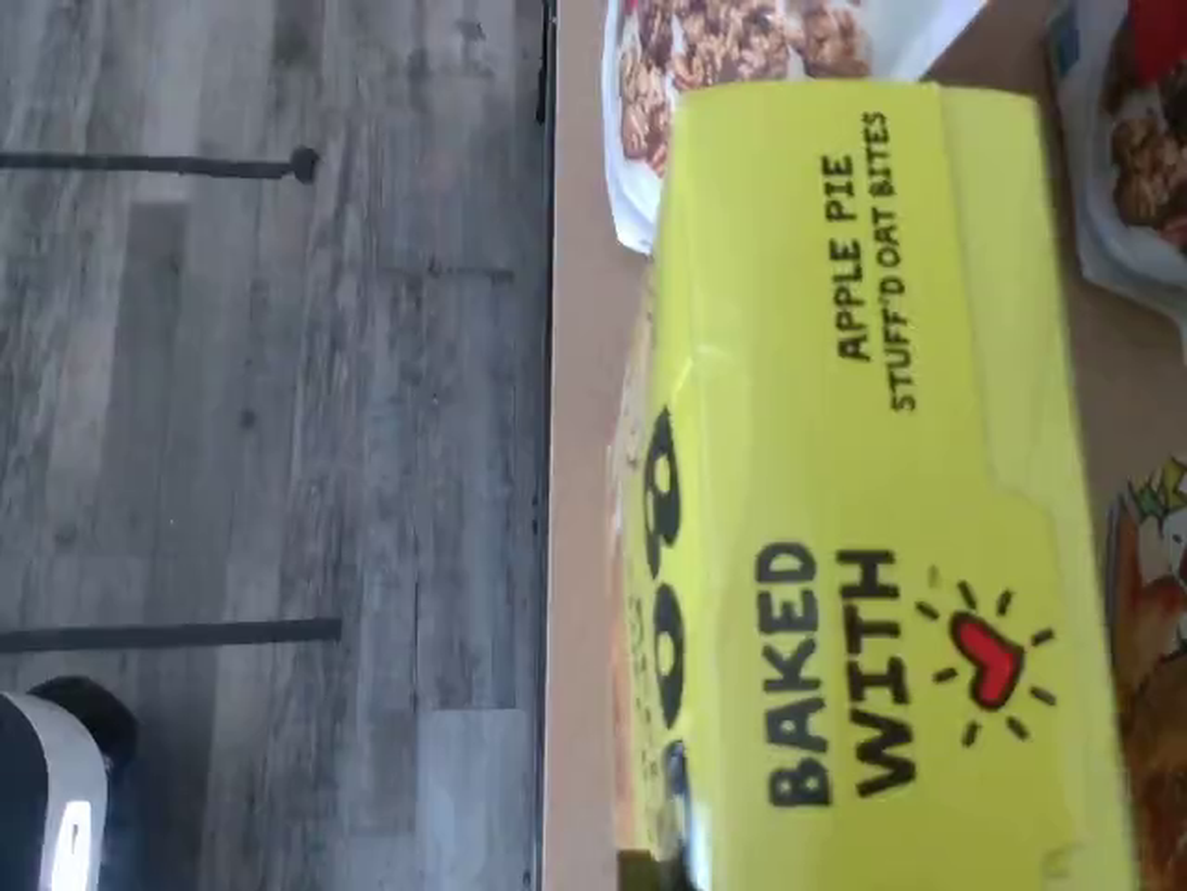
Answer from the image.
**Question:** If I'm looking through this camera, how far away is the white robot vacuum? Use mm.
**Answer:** 667 millimetres or so.

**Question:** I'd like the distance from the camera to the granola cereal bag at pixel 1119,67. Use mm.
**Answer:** I'd say 294 millimetres.

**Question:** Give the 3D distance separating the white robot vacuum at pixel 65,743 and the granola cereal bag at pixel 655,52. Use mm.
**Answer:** 586 millimetres or so.

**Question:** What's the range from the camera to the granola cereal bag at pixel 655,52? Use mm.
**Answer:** Depth: 259 millimetres.

